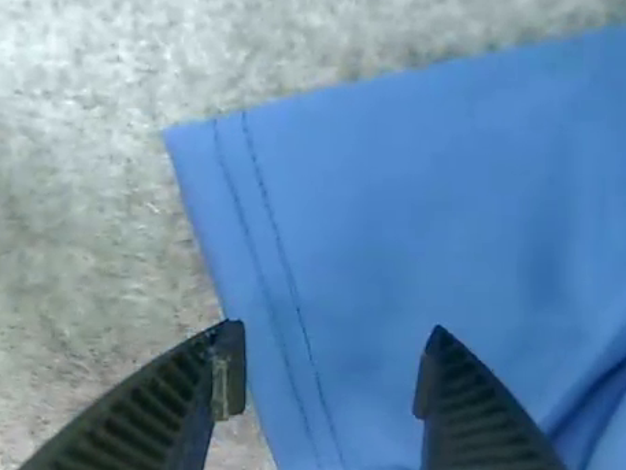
Operator: From this vantage point, how far off is the surface at (460, 303)? (in inches)
Robot: 5.5
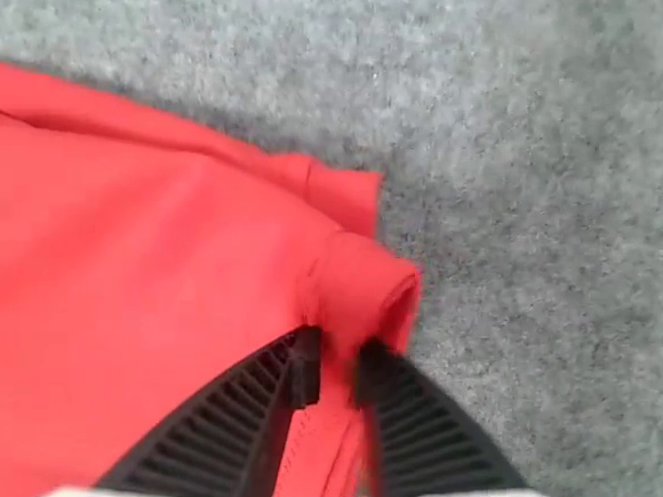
Operator: From this vantage point, how far off is the surface at (81, 326)? (in inches)
Robot: 5.8
